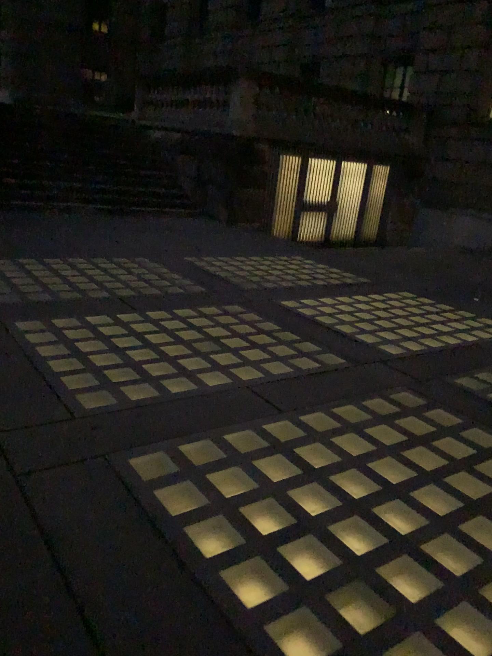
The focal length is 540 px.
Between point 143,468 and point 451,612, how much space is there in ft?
4.50

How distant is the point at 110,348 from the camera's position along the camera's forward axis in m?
3.81

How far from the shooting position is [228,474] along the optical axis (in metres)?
2.55

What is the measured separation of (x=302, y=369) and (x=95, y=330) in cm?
158

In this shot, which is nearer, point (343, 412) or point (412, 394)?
point (343, 412)

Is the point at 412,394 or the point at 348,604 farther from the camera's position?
the point at 412,394

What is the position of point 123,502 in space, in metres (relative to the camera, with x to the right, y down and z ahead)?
(-0.50, 0.75, 2.24)

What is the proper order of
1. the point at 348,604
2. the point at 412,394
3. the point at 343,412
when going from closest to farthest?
the point at 348,604 → the point at 343,412 → the point at 412,394

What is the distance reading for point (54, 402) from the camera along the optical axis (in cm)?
299

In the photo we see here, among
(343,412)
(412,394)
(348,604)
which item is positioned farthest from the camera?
(412,394)

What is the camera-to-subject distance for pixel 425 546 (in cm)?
224

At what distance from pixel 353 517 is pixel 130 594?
1006 mm

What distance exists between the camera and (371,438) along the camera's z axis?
3053 mm

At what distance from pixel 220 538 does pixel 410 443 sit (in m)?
1.39

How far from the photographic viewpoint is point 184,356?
384 centimetres

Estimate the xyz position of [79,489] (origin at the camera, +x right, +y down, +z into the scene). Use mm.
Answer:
(-698, 711, 2285)

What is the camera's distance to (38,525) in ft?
6.74

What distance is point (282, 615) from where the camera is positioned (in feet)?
5.94

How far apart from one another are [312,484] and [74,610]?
1200mm

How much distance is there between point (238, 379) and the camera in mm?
3578

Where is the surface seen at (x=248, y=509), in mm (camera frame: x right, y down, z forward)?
(15, 807, 2312)

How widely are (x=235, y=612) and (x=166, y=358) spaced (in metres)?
2.16
